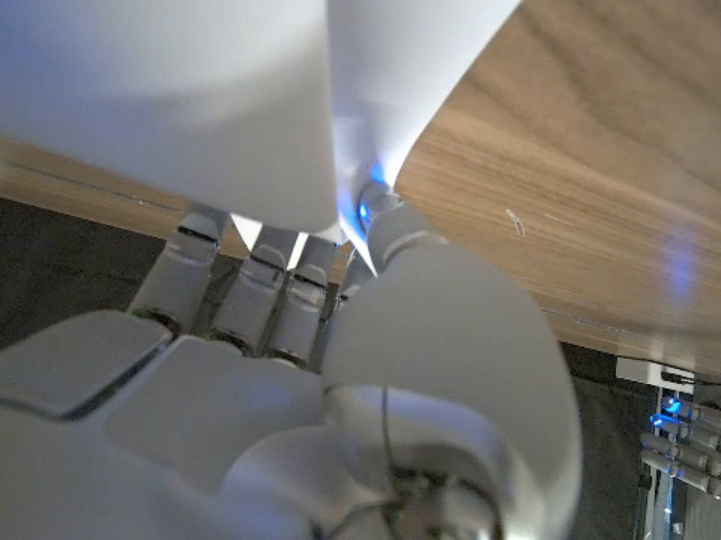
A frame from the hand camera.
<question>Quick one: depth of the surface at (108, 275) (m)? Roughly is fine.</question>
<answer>Its depth is about 0.59 m.</answer>
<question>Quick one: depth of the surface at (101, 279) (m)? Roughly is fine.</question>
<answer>Its depth is about 0.59 m.</answer>
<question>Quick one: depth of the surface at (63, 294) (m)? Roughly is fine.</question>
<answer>Its depth is about 0.58 m.</answer>
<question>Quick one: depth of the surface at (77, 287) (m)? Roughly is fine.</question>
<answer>Its depth is about 0.58 m.</answer>
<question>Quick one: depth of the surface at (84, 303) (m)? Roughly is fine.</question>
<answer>Its depth is about 0.58 m.</answer>
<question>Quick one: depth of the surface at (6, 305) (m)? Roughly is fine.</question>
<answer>Its depth is about 0.56 m.</answer>
